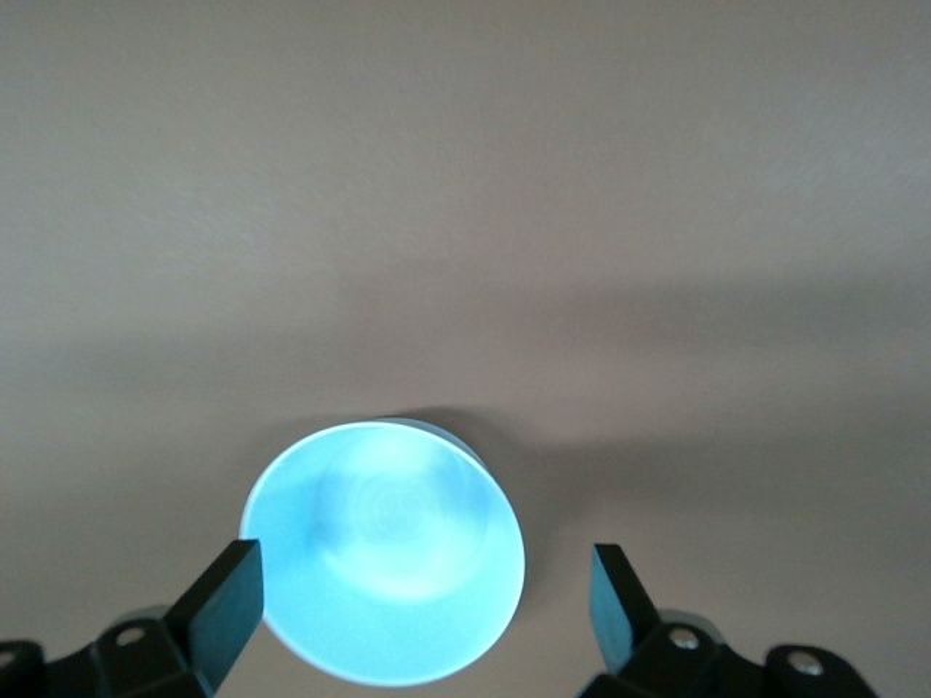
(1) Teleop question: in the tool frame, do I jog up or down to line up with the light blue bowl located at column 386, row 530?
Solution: For pointing at the light blue bowl located at column 386, row 530, the required vertical shift in the tool frame is down.
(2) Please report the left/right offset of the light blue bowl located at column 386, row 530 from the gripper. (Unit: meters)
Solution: In the left-right direction, the light blue bowl located at column 386, row 530 is displaced from the claw by 0.029 meters left.
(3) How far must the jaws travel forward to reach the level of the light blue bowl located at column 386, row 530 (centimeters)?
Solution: Ignoring sideways offset, the light blue bowl located at column 386, row 530 is ahead of the fingertips along the gripper's pointing direction by 10.6 centimeters.
